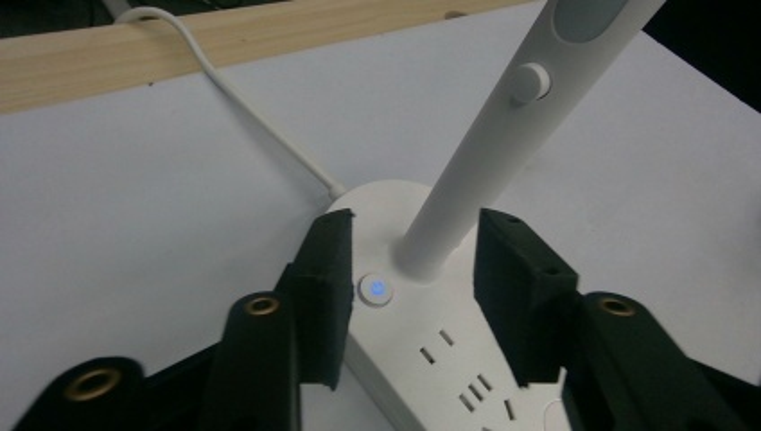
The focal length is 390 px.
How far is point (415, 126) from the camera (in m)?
0.290
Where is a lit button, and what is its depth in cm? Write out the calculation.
Pixel: (377, 290)
Endpoints: (361, 282), (388, 300)
Size in pixels = sqrt((388 - 361)^2 + (300 - 282)^2) = 32 px
Physical size ≈ 1.4 cm
Distance from the camera = focal length * physical size / size in pixels = 390 * 1.4 / 32 = 17.1 cm
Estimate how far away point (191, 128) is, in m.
0.236
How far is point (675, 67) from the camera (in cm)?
47.0
